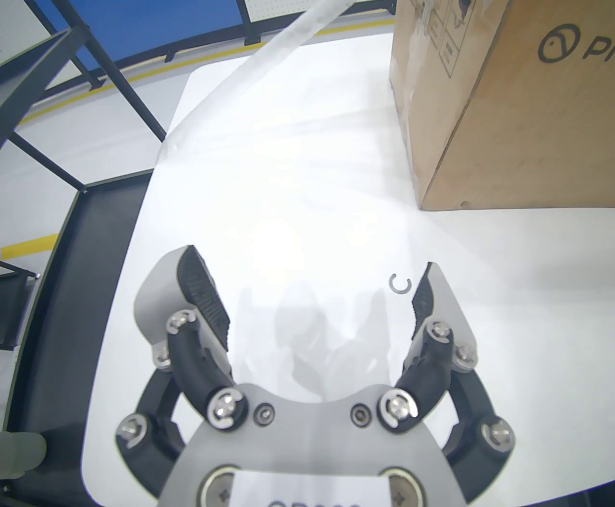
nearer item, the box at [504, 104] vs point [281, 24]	The box at [504, 104].
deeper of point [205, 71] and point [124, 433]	Point [205, 71].
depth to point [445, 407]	6in.
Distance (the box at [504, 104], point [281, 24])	94in.
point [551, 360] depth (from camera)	6in.
